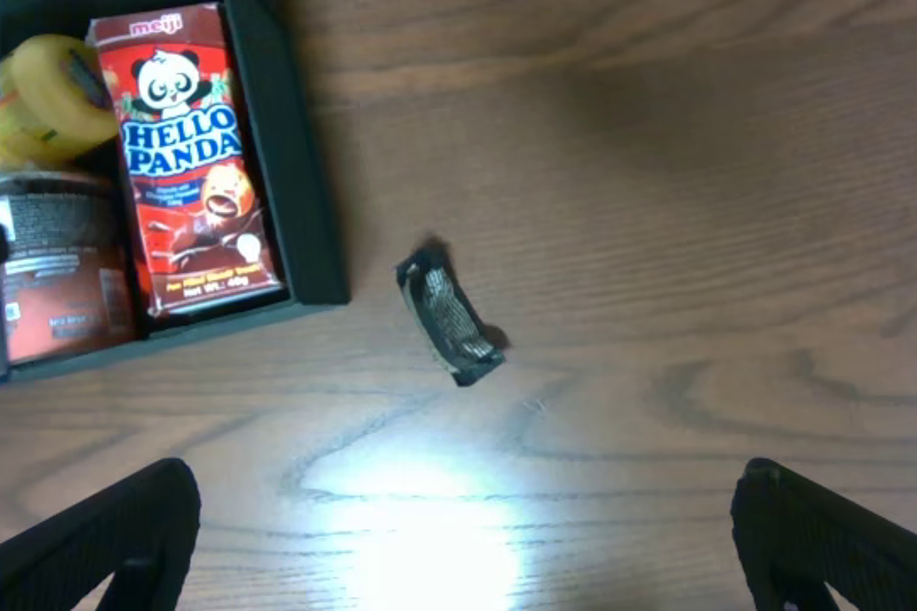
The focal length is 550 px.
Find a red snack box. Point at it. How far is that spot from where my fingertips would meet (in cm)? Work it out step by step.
Where the fingertips would meet: at (462, 505), depth ≈ 9.5 cm
Red snack box: at (165, 58), depth ≈ 25.4 cm
Ahead = object depth - fingertip depth = 25.4 - 9.5 = 15.9 cm
Right of the fingertips ≈ -13.8 cm
Down from the fingertips ≈ -14.8 cm
Distance = √(ahead² + right² + down²) = √(15.9² + (-13.8)² + (-14.8)²) = 25.7 cm
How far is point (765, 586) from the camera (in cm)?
8.7
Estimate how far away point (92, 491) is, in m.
0.353
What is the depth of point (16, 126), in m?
0.287
